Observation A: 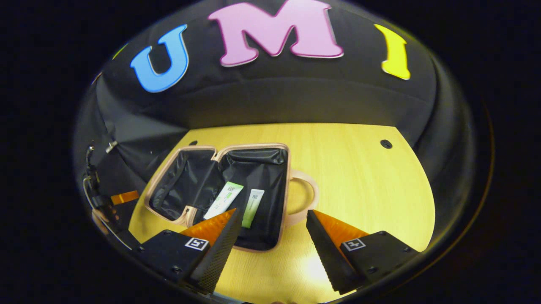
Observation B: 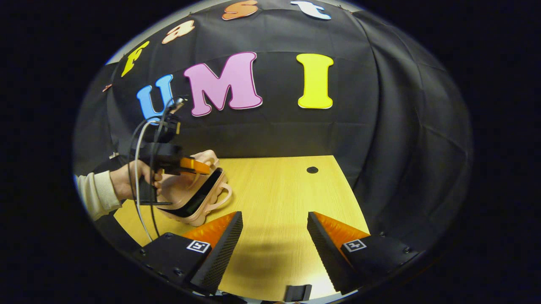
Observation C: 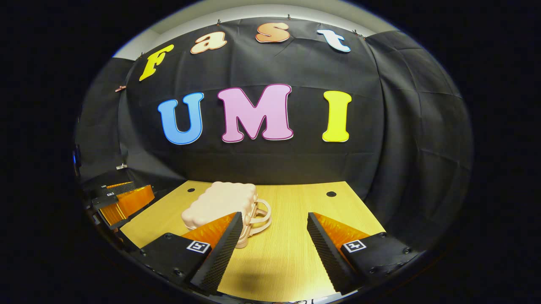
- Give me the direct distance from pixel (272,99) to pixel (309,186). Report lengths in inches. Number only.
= 23.7
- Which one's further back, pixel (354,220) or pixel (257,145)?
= pixel (257,145)
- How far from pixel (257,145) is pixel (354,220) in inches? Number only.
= 24.6
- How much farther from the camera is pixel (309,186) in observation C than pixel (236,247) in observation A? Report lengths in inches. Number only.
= 22.9
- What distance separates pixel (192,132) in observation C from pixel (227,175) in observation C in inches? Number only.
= 14.3
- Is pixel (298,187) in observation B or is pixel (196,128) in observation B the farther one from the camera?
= pixel (196,128) in observation B
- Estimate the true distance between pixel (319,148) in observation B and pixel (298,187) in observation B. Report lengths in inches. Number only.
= 12.0
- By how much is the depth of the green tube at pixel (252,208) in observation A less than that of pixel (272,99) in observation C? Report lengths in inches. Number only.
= 11.1
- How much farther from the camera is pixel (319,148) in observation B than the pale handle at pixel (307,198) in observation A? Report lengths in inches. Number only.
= 14.8
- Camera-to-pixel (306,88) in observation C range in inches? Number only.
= 23.0
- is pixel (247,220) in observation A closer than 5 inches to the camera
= No
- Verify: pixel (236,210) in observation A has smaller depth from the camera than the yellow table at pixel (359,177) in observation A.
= Yes
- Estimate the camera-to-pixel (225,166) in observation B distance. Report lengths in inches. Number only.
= 30.0
